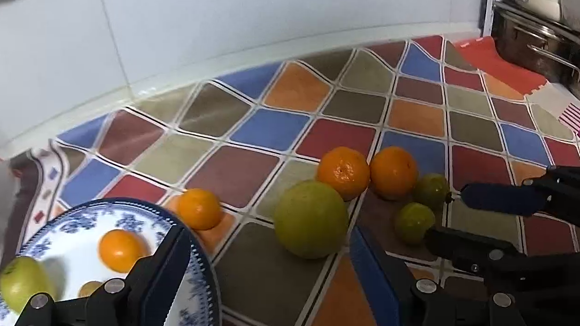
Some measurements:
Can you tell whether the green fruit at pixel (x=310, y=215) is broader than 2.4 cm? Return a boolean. True
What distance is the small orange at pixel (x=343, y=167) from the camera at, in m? 0.204
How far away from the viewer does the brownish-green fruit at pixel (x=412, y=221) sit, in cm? 17.0
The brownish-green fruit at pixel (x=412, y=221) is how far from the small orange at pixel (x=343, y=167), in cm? 6.5
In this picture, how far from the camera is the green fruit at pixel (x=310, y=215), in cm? 16.5
